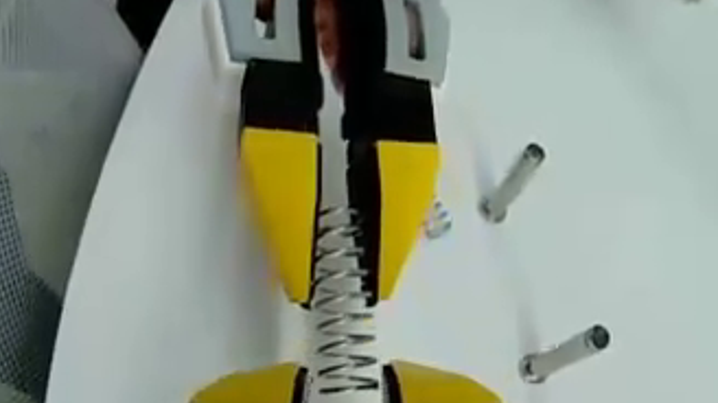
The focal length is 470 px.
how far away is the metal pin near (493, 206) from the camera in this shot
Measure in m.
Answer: 0.251 metres, roughly.
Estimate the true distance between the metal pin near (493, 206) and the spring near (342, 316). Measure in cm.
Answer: Straight line: 15.4 centimetres.
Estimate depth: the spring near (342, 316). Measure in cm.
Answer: Somewhere near 12.7 centimetres.
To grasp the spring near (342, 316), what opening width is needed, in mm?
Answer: I'd put it at 15 millimetres.
